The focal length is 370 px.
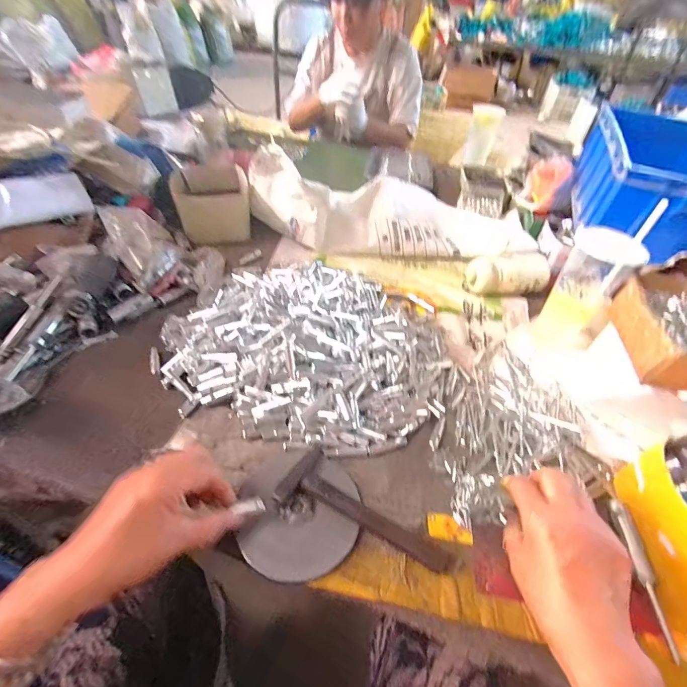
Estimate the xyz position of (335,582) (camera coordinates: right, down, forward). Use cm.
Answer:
(-0.8, 22.0, 33.7)

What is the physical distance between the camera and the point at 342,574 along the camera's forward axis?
0.342m

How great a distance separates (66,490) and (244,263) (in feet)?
1.480

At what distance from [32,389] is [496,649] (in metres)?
0.591

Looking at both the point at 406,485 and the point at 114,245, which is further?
the point at 114,245

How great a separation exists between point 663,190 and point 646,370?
1.039ft

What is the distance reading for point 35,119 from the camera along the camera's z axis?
2.291ft

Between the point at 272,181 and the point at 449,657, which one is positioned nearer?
the point at 449,657

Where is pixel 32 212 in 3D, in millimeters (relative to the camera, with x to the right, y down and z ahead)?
(-521, -220, 613)

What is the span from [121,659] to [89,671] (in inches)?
1.18

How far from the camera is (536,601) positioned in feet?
0.956

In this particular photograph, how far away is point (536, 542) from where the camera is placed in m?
0.303

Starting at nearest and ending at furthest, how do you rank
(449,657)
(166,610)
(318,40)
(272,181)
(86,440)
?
(449,657), (166,610), (86,440), (272,181), (318,40)

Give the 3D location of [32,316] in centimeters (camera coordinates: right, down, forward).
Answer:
(-44.3, -3.8, 52.1)

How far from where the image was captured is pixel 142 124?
0.925 m

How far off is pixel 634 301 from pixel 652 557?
11.43 inches

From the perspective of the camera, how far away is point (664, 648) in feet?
1.020

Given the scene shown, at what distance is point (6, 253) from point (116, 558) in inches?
22.31

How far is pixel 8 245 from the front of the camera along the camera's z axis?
0.578 meters

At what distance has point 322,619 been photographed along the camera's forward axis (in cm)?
81.0

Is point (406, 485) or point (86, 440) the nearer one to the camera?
point (406, 485)

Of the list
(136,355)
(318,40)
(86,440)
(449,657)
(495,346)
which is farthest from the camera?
(318,40)

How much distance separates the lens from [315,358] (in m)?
0.469
